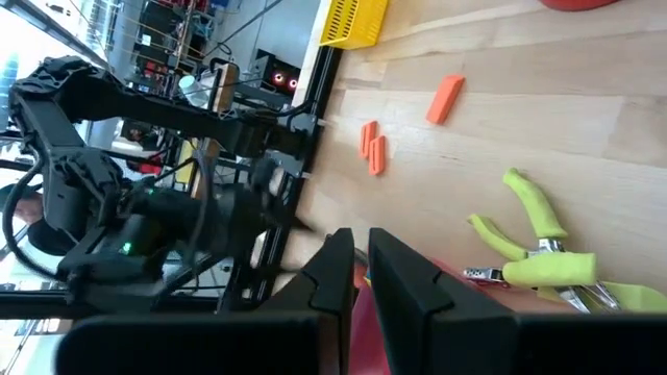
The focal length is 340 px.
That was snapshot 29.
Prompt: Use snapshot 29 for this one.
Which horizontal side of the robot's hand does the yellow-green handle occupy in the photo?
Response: Right

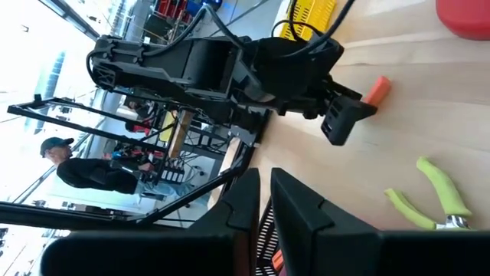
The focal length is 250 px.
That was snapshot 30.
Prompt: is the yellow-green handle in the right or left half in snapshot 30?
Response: Right

